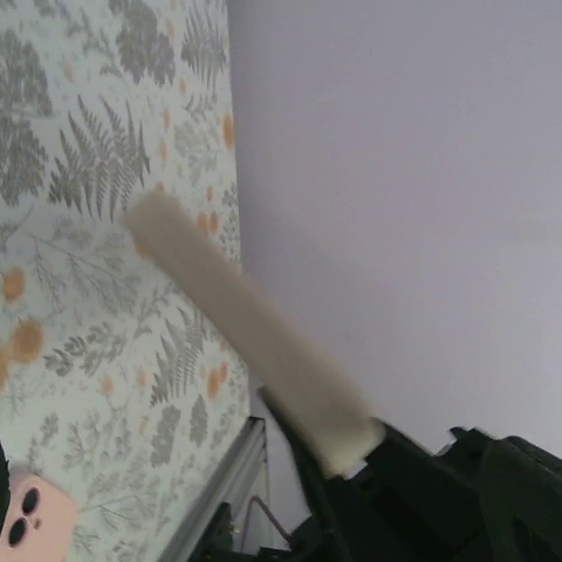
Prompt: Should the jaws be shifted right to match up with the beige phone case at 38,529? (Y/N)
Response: N

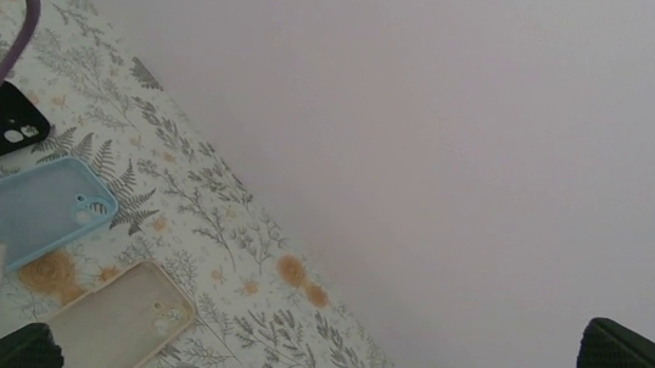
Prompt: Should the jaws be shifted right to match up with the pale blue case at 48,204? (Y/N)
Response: N

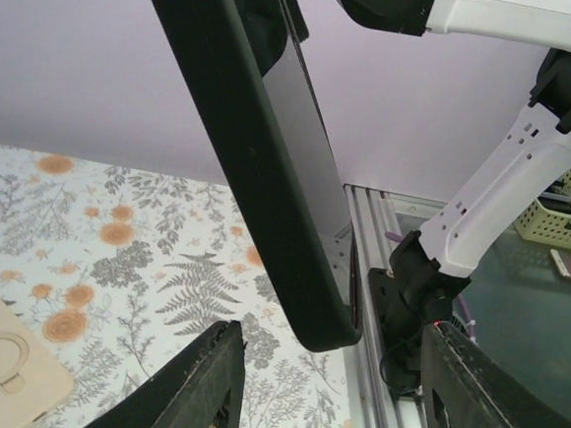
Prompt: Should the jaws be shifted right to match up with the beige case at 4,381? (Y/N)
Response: N

